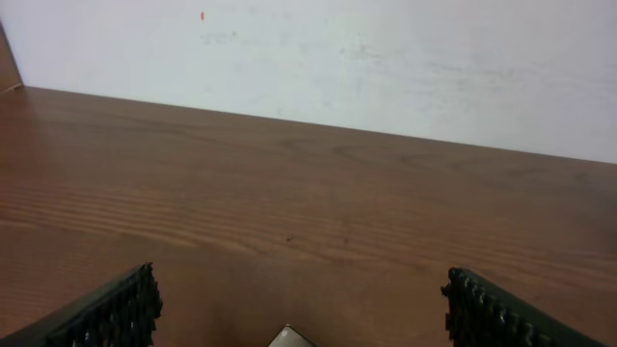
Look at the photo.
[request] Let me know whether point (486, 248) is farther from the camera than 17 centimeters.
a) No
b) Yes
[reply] b)
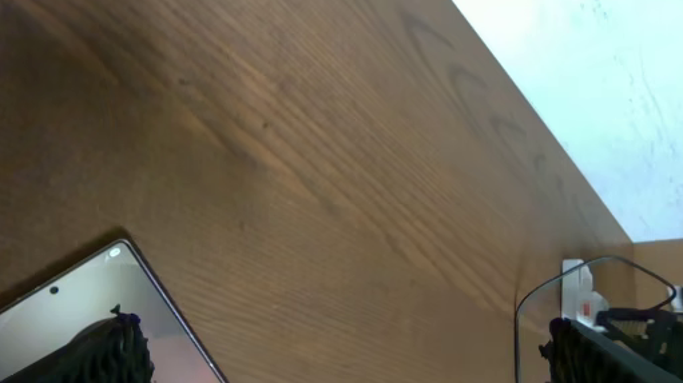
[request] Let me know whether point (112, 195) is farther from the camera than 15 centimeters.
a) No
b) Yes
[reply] b)
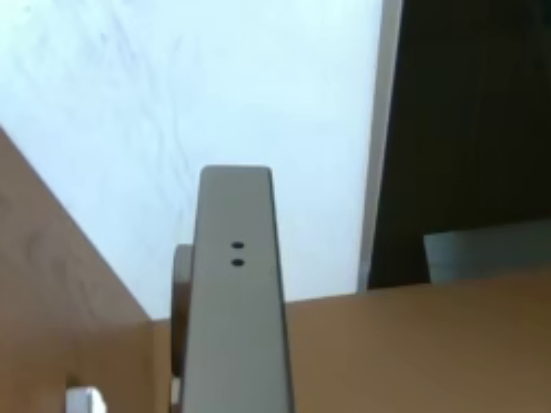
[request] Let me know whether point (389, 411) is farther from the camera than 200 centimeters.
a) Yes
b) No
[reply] b)
